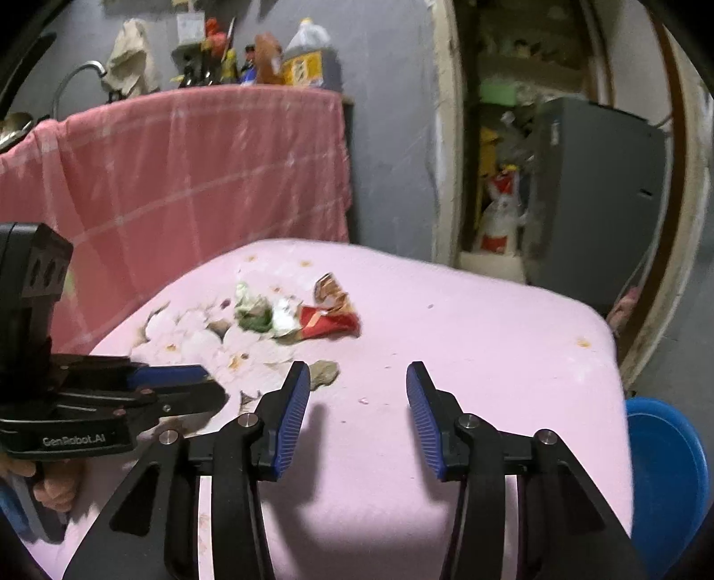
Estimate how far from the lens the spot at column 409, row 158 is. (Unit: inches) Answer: Roughly 22.8 inches
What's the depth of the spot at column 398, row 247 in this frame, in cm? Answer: Roughly 71.8 centimetres
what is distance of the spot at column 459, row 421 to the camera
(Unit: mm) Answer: Roughly 74 millimetres
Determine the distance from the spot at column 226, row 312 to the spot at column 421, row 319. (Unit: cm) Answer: Roughly 16.7 centimetres
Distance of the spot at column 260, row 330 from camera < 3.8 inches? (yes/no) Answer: No
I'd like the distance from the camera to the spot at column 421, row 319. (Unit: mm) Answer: Roughly 207 millimetres
